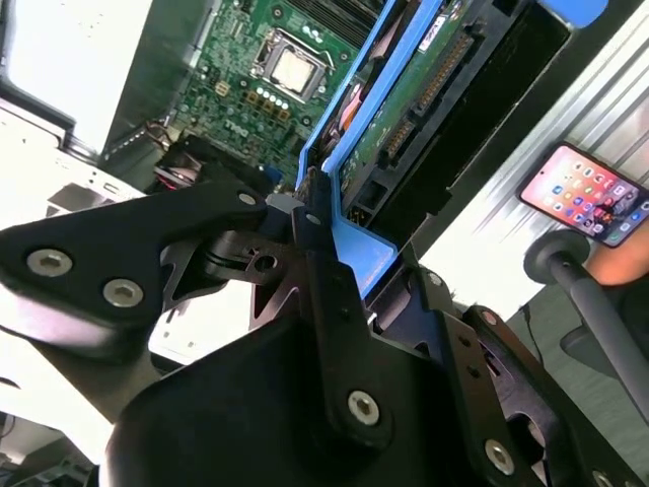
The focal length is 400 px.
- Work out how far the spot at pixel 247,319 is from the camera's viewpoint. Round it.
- 59 cm
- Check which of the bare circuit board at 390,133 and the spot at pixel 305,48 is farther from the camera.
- The spot at pixel 305,48
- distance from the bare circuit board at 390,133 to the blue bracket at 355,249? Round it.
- 4 cm
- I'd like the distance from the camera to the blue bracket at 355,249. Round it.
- 13 cm
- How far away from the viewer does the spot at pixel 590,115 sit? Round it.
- 43 cm
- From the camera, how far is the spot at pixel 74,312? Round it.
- 6 cm
